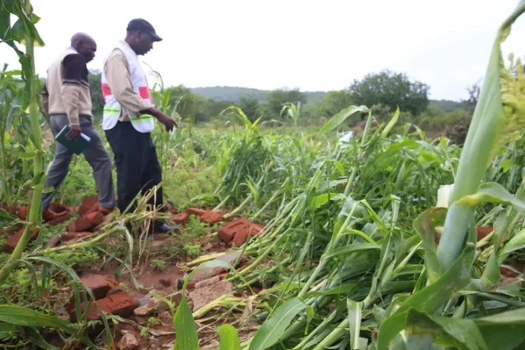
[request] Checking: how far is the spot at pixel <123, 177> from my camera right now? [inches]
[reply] Somewhere near 149.7 in.
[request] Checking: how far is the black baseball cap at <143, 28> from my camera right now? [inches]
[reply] Somewhere near 150.9 in.
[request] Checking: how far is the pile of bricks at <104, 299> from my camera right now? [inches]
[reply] Somewhere near 97.6 in.
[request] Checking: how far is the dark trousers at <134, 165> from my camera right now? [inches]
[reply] Somewhere near 150.3 in.
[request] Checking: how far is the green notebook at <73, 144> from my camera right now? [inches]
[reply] Somewhere near 149.2 in.
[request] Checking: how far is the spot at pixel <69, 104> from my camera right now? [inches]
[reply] Somewhere near 160.5 in.
